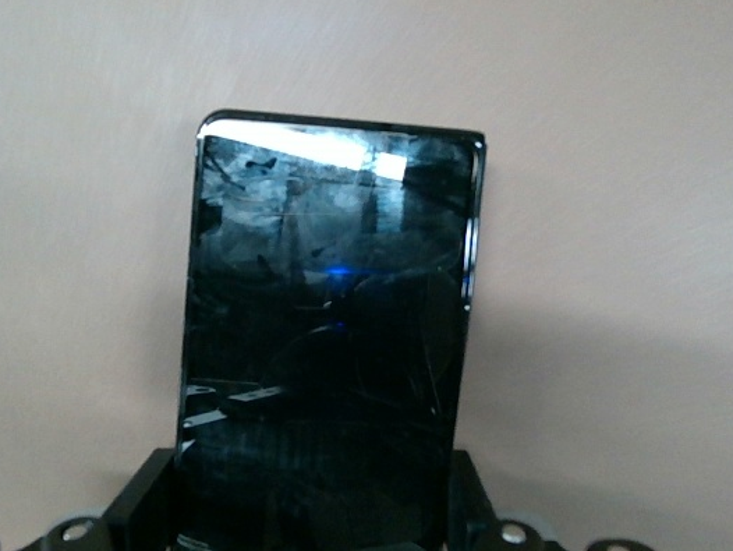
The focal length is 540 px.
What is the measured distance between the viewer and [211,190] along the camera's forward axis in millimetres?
126

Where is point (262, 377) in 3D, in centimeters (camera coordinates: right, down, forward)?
(-2.5, 2.5, 12.9)

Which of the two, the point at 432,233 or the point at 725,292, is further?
the point at 725,292

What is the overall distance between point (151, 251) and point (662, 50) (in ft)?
0.51

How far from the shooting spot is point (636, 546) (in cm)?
10.5

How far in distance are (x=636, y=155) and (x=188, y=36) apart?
131mm

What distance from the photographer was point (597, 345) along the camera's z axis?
16.0 cm

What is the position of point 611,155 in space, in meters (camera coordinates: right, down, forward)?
(0.070, -0.034, 0.156)

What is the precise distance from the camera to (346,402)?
130mm

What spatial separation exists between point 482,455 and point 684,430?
0.06m

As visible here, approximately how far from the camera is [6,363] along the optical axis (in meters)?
0.15

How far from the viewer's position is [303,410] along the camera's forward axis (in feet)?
0.43

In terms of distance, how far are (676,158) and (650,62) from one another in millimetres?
28

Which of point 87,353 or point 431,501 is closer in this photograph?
point 431,501

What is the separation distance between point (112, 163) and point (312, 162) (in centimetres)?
6.6

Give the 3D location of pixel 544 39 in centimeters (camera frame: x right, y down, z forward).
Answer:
(5.0, -6.6, 15.2)

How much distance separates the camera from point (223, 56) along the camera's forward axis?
150 mm

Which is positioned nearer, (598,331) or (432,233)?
(432,233)

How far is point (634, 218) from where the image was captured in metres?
0.16

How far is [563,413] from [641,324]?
1.37 inches

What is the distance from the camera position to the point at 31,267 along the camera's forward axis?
0.501 ft
